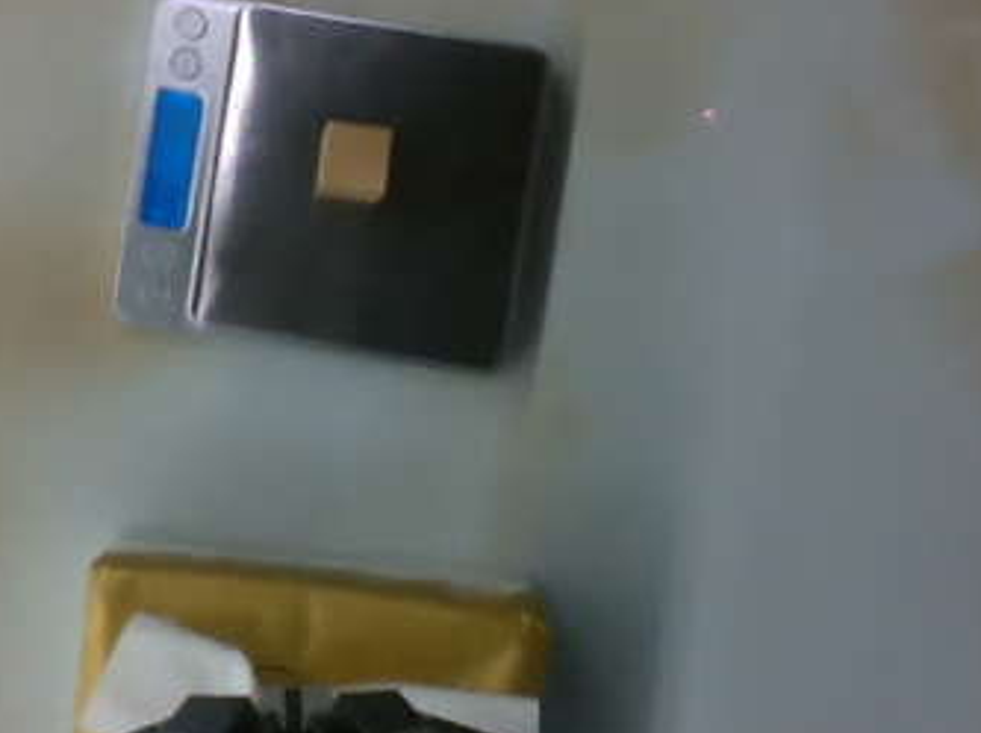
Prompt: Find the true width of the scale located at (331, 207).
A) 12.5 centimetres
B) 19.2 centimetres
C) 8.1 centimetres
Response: A

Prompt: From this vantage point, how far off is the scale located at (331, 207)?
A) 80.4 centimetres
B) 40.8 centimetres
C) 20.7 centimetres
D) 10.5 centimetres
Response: B

